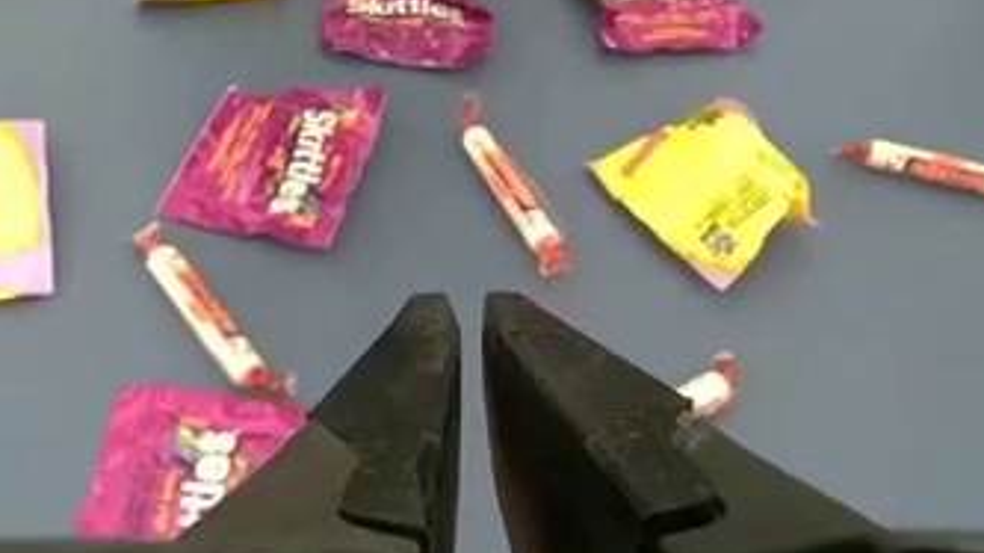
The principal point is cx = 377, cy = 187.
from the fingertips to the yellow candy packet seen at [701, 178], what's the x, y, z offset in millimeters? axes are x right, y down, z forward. (119, -22, 270)
